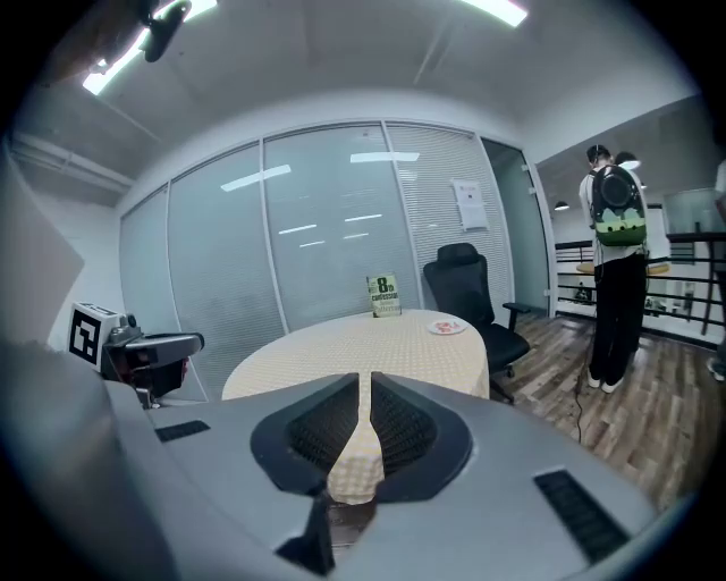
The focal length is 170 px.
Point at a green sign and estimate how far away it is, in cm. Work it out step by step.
Position in the image: (386, 296)
Opposite edges: (370, 298), (397, 293)
Size in the image = sqrt((397 - 370)^2 + (298 - 293)^2) = 27 px
True size ≈ 15.9 cm
Distance = focal length * true size / size in the image = 170 * 15.9 / 27 = 100.1 cm
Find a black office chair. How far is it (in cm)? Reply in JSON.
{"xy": [465, 284], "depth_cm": 120.6}
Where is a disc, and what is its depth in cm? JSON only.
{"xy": [446, 328], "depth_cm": 62.8}
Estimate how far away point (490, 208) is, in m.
1.388
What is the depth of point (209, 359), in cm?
116.4
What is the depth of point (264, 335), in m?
1.222
